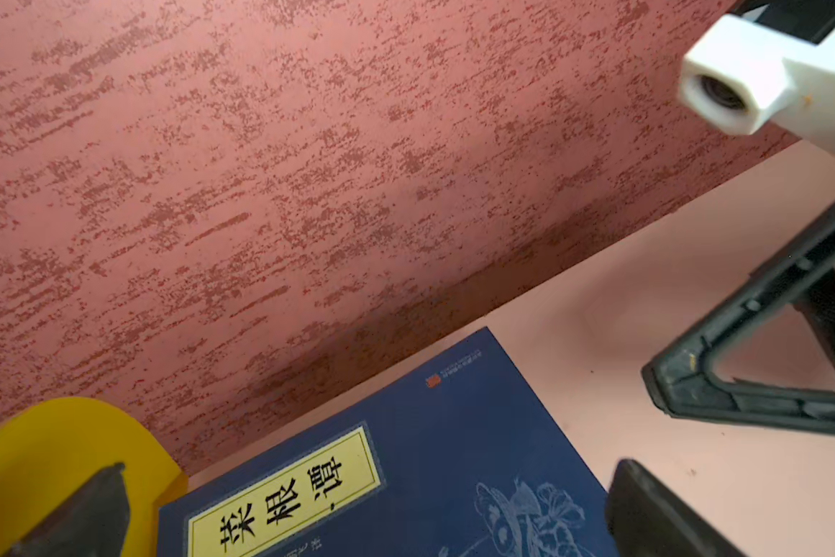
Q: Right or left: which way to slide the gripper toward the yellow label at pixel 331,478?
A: Left.
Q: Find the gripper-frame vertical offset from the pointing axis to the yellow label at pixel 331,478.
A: Down: 11.4 cm.
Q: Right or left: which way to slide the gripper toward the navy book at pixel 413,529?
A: Right.
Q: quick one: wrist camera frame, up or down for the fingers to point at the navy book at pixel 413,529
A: Down.
